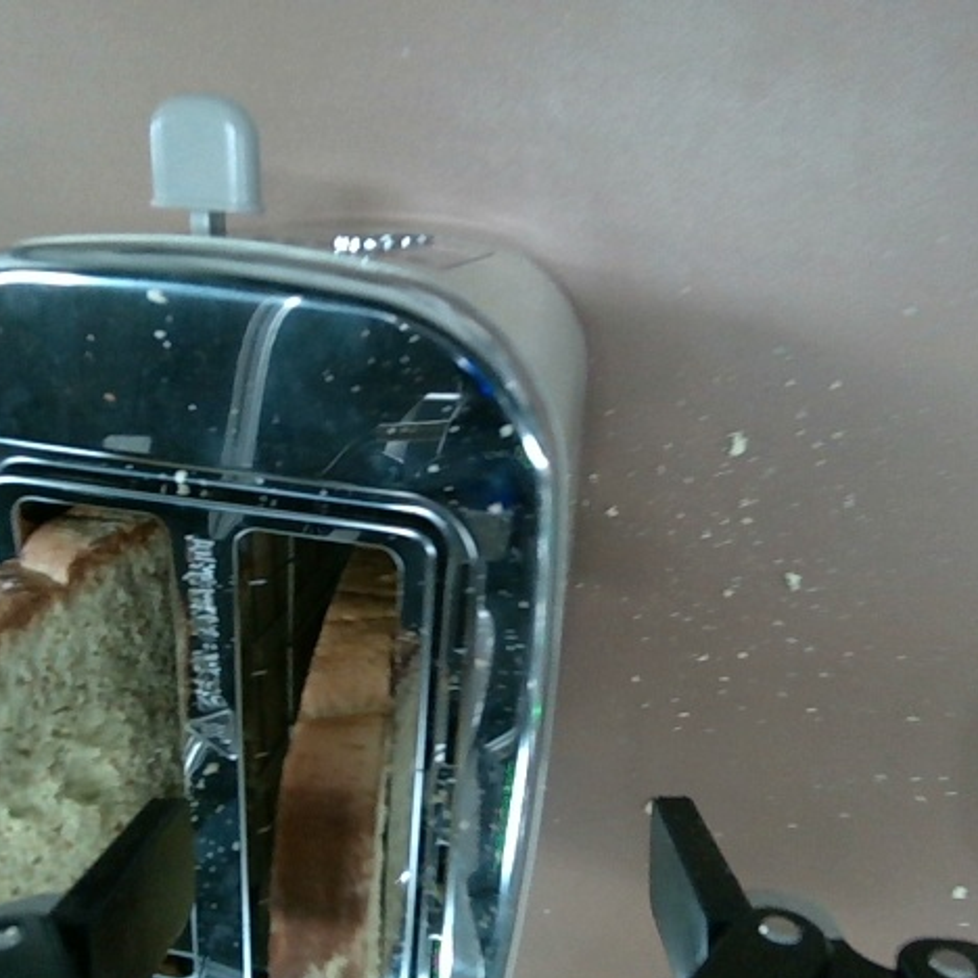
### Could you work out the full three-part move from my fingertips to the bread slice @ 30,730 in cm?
left: 8.3, up: 1.6, forward: 0.5

